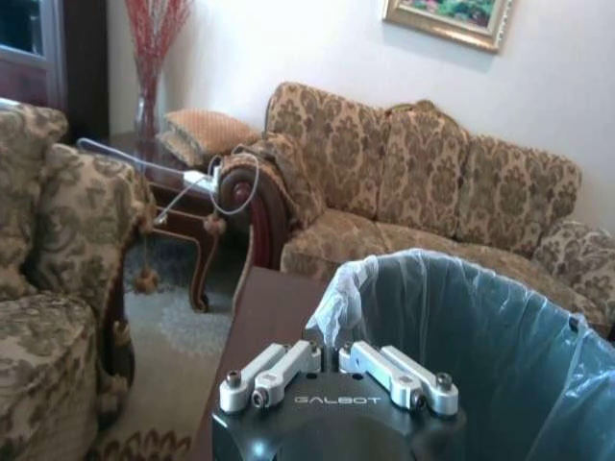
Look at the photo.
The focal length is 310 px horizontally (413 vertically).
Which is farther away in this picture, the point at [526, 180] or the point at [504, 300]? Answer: the point at [526, 180]
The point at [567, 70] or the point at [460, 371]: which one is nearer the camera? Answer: the point at [460, 371]
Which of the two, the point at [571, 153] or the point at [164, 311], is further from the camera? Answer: the point at [571, 153]
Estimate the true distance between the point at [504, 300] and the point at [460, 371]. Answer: 0.06 m
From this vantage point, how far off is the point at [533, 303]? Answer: 0.25 m
